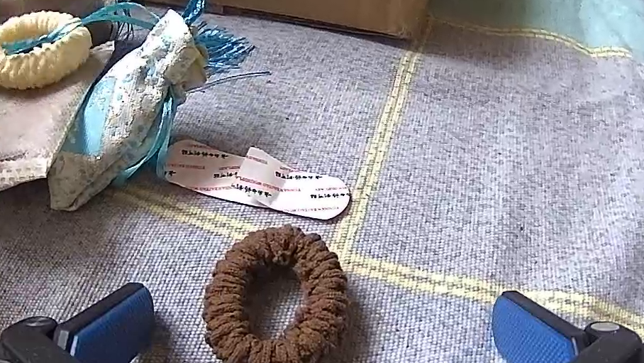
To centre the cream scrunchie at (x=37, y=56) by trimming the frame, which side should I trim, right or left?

Right.

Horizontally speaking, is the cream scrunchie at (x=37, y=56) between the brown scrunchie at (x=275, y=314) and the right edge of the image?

No.

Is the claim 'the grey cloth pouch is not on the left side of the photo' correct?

No.

